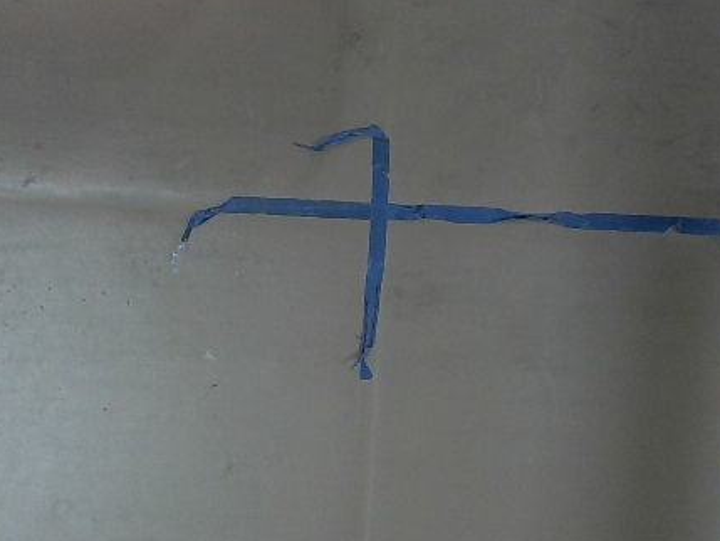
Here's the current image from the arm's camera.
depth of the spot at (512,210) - 0.476 metres
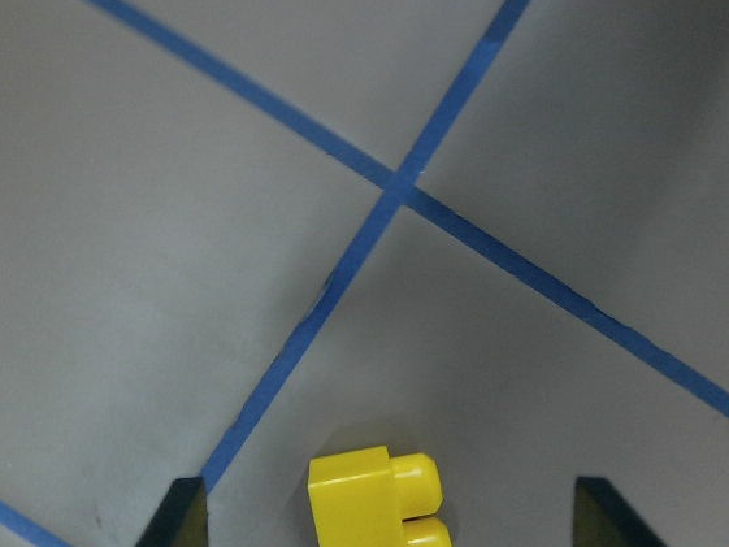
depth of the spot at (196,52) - 0.277 metres
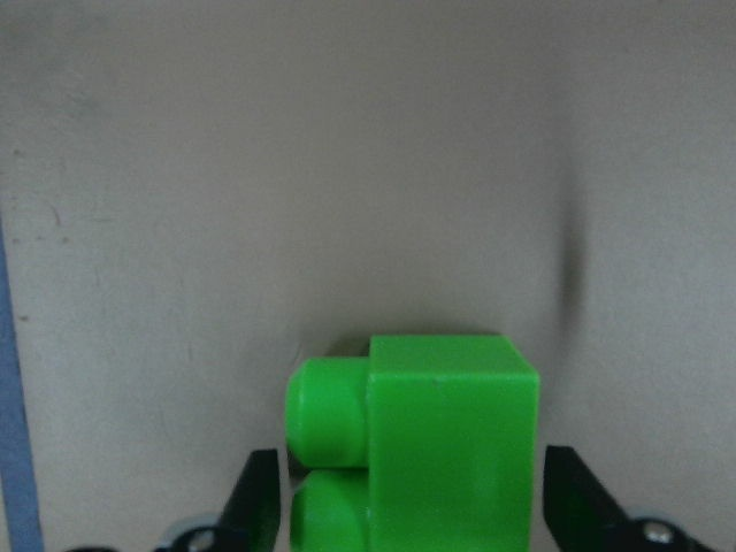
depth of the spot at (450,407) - 0.118 metres
